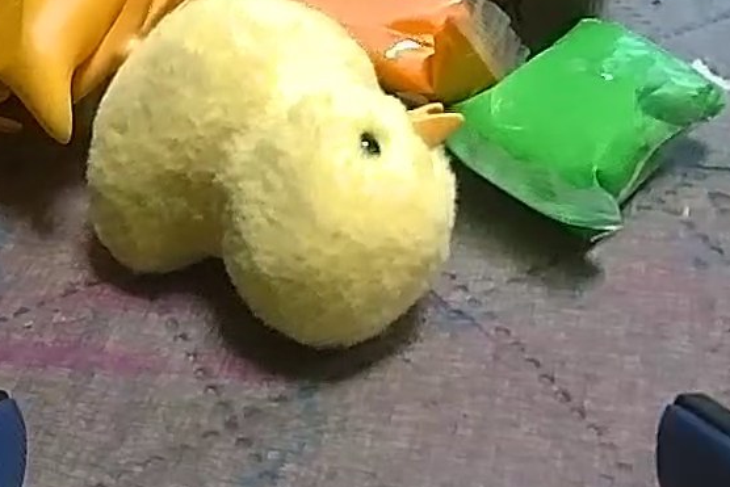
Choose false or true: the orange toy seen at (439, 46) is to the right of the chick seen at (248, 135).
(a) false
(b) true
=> b
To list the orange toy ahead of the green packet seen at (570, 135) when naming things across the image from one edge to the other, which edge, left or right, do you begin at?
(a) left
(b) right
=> a
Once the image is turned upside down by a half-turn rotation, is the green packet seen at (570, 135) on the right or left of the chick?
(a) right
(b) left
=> b
